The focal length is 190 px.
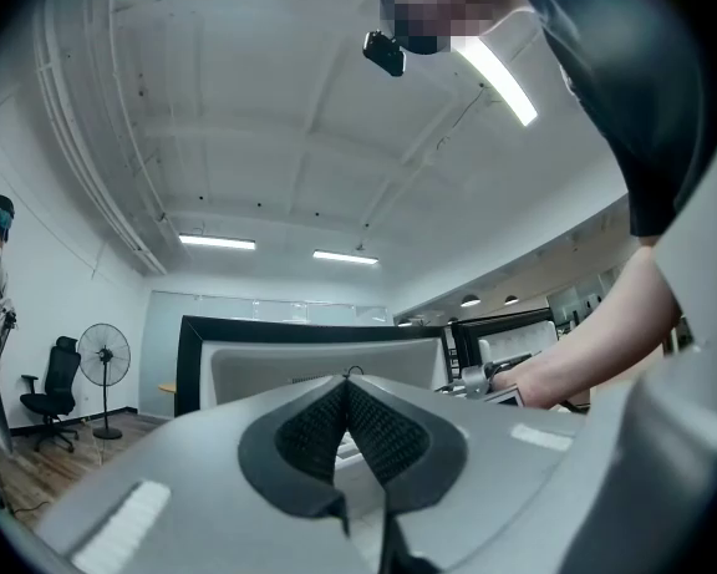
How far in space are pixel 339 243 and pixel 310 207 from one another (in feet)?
4.178

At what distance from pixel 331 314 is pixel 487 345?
14.799ft

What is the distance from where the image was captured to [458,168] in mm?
2710

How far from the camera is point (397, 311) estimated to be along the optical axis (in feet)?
17.603

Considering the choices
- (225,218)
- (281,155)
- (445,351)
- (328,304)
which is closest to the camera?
(445,351)

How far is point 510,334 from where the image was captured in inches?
13.94

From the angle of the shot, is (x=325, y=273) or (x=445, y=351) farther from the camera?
(x=325, y=273)

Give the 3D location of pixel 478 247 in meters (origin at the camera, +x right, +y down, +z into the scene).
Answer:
(2.547, -0.848, 3.583)

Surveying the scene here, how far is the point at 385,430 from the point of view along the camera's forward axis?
0.075 meters

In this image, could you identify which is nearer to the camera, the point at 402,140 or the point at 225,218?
the point at 402,140

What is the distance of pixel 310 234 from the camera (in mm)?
4105

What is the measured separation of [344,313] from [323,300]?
64.4 centimetres

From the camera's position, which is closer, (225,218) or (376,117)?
(376,117)

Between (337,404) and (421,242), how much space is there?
5.138m

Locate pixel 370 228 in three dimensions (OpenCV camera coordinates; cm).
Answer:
(27.2, -133.5, 417.0)

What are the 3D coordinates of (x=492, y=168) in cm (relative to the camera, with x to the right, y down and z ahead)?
(233.0, -205.3, 257.1)

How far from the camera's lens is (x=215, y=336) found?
14.9 cm

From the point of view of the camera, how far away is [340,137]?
2.300m

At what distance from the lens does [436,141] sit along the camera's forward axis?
236.6 cm

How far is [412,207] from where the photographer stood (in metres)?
3.630

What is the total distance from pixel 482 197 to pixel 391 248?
8.290ft

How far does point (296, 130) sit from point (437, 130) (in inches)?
79.18

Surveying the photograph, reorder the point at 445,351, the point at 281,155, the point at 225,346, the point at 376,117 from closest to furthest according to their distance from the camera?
the point at 225,346 → the point at 445,351 → the point at 376,117 → the point at 281,155
